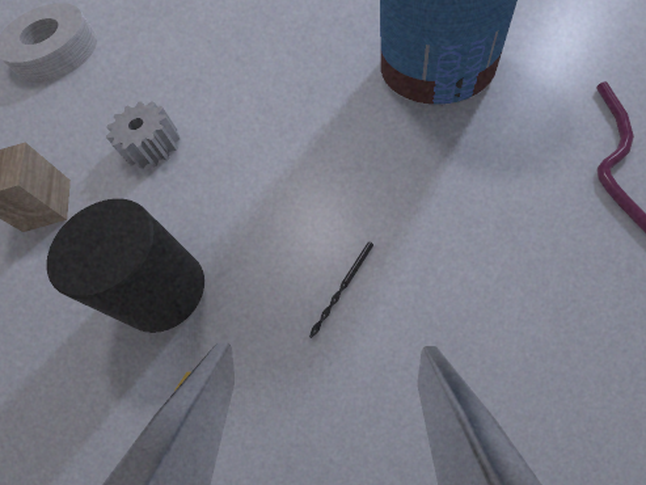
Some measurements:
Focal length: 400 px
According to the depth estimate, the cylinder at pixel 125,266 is 0.16 metres from the camera.
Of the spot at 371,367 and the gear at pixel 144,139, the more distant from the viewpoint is the gear at pixel 144,139.
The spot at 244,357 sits 0.19 metres from the camera.
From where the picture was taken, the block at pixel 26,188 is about 0.22 metres away.
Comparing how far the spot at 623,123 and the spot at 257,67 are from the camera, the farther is the spot at 257,67.
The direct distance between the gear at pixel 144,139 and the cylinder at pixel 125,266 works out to 0.11 metres.
